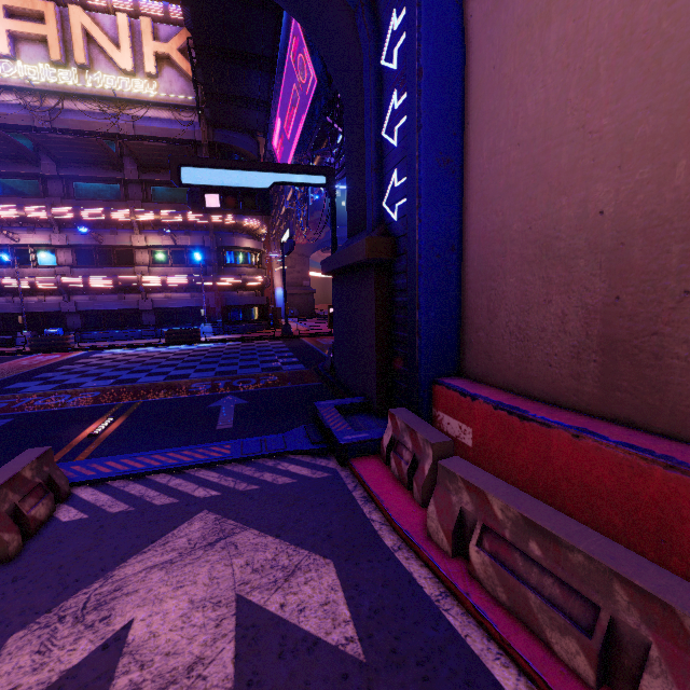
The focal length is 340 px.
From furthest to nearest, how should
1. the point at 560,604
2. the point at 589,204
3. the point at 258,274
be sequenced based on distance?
the point at 258,274
the point at 589,204
the point at 560,604

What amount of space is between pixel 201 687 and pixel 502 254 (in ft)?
19.4

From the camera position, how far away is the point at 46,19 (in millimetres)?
21391

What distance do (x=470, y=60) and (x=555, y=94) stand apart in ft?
6.83

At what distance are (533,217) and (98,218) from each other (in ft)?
94.7

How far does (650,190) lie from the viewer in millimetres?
3484

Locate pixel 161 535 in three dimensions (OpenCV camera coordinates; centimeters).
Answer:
(-234, 242, 439)

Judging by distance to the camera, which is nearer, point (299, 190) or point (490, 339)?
point (490, 339)

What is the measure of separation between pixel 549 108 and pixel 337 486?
5.94m

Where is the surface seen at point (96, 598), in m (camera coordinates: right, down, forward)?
(-2.50, 2.55, 3.47)

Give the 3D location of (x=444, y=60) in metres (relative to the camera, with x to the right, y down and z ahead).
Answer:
(1.62, -4.61, 5.60)

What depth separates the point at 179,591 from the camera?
3.53 metres

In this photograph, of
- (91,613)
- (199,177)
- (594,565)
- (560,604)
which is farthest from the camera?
(199,177)

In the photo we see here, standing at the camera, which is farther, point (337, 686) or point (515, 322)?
point (515, 322)

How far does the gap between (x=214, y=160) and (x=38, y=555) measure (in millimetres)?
10918

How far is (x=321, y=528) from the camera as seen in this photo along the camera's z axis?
174 inches

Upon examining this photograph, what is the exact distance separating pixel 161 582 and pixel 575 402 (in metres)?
5.22

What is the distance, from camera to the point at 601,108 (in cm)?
382

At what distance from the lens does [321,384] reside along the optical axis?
38.6 feet

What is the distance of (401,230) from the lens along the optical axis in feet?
22.6

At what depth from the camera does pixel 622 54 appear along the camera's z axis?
3.60 m

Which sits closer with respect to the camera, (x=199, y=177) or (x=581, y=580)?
(x=581, y=580)

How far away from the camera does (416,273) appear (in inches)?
234
